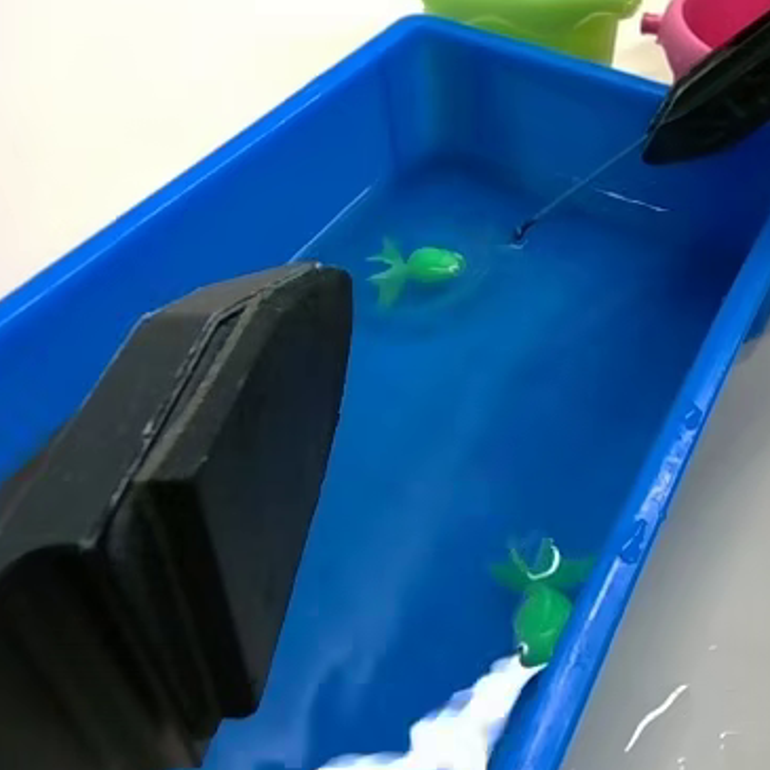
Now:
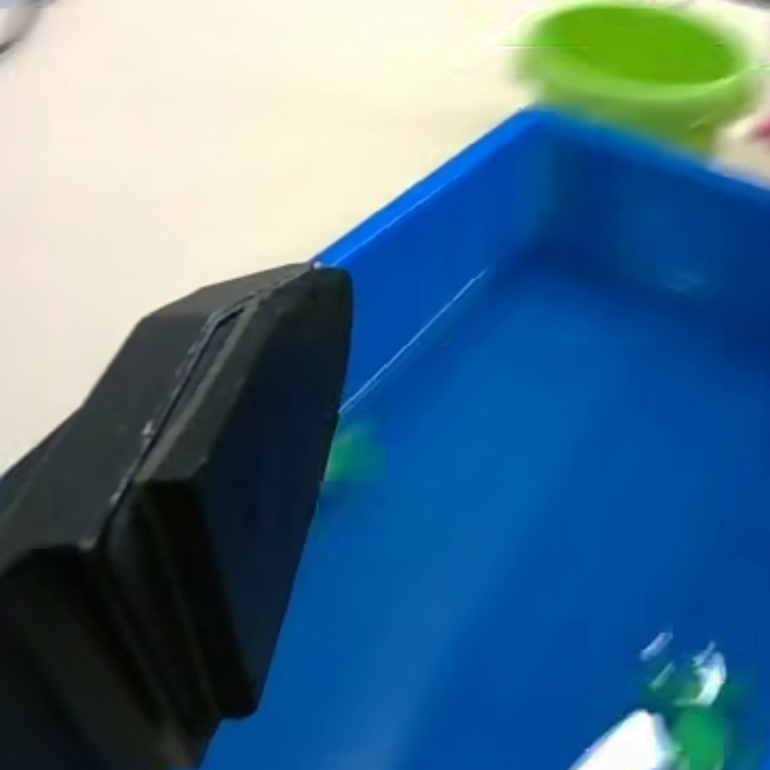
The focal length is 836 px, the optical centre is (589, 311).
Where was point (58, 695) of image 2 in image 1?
on the gripper
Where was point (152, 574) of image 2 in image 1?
on the gripper
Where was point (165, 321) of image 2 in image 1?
on the gripper
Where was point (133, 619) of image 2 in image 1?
on the gripper
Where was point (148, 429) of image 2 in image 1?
on the gripper
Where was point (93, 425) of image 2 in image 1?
on the gripper
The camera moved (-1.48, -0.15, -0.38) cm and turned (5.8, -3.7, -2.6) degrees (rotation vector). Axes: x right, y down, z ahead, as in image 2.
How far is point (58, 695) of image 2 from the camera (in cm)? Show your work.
In image 1: it moves with the camera, so can't triangulate
Estimated depth: about 5.7 cm
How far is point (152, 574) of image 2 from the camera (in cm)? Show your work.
In image 1: it moves with the camera, so can't triangulate
Estimated depth: about 6.0 cm
